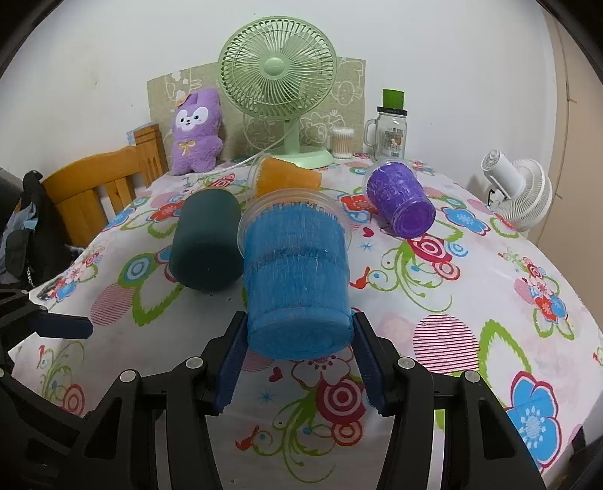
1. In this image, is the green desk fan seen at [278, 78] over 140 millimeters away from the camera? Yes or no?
Yes.
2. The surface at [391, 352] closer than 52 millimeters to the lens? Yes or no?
No.
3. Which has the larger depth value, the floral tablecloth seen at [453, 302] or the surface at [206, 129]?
The surface at [206, 129].
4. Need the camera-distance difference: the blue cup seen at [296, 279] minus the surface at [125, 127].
Approx. -380 millimeters.
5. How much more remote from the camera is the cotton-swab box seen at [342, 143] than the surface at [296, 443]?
Approx. 442 millimeters.
